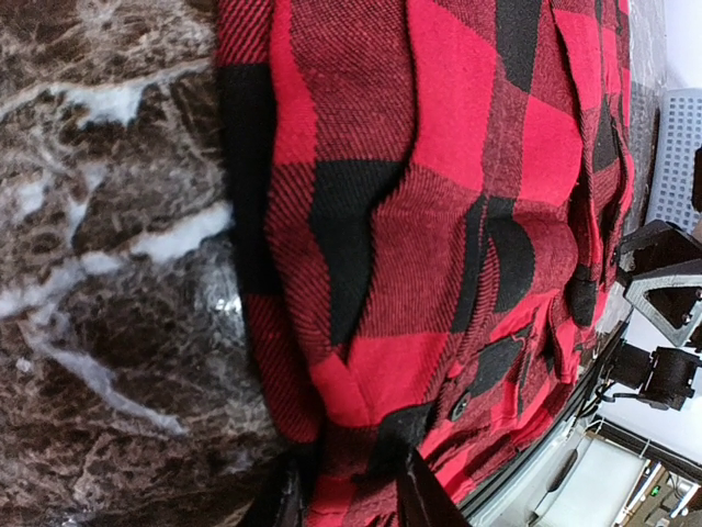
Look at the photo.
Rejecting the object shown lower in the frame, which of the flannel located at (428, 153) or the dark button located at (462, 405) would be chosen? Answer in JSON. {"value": "the flannel"}
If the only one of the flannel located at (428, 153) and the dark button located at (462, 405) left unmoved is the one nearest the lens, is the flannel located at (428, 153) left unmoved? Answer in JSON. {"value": "yes"}
